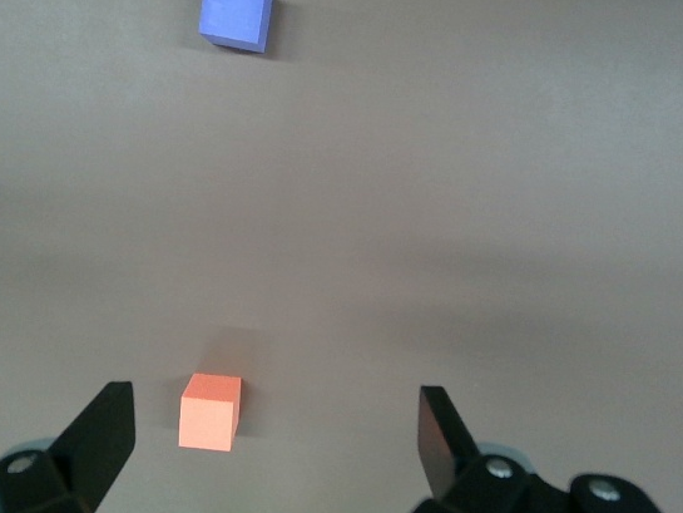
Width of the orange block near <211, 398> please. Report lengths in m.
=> approximately 0.065 metres
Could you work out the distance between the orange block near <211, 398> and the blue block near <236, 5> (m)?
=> approximately 0.424 metres
